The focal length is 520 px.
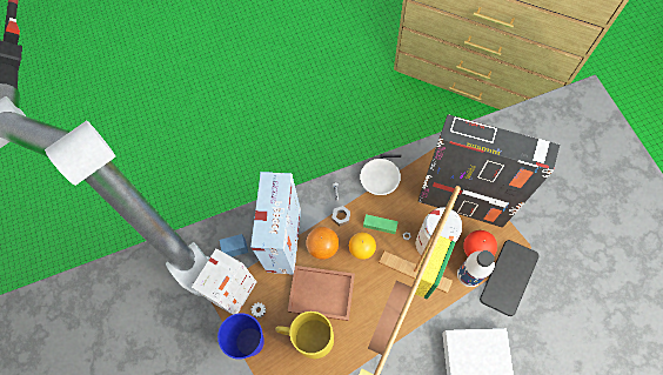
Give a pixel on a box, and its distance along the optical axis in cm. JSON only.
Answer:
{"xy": [486, 169], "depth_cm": 98.0}

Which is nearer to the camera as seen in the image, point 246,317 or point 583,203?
point 246,317

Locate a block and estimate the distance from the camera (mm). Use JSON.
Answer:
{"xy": [234, 245], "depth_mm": 1146}

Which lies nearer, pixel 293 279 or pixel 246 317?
pixel 246 317

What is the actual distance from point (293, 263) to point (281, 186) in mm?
207

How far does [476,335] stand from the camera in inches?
41.69

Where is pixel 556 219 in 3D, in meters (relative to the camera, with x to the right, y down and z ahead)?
(0.497, 0.072, 1.194)

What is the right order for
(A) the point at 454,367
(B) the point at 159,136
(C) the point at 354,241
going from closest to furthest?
(A) the point at 454,367
(C) the point at 354,241
(B) the point at 159,136

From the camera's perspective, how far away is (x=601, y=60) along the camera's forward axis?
7.586ft

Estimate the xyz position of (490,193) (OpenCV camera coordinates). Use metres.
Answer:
(0.313, 0.013, 1.057)

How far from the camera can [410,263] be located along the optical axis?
115.1 centimetres

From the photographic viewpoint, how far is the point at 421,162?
1.257 metres

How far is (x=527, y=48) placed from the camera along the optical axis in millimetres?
1870

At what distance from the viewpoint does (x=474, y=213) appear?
1.170m

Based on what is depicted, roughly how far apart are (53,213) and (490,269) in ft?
6.031

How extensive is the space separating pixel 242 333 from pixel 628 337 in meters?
0.797

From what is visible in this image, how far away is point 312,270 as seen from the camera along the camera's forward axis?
1.151 m

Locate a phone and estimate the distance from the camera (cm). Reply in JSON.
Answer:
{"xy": [509, 278], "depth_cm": 113.7}

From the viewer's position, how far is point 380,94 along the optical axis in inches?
90.05

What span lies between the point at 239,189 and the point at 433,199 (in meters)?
1.136
